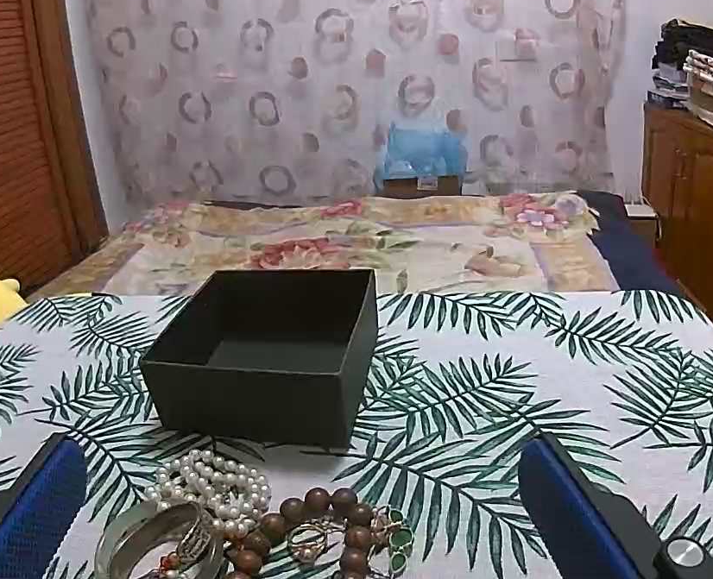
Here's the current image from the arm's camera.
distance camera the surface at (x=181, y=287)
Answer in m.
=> 1.20 meters or so.
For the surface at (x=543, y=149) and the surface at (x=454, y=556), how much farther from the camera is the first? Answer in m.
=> 1.82 meters more distance.
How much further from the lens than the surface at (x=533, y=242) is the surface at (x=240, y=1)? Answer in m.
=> Roughly 0.67 meters.
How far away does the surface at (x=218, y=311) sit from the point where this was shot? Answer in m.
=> 0.41 meters, roughly.
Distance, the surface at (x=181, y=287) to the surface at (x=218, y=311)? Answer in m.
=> I get 0.84 meters.
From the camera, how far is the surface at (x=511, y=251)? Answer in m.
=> Its depth is about 1.23 meters.
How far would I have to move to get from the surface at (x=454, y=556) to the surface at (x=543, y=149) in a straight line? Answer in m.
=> Around 2.08 meters, point to point.
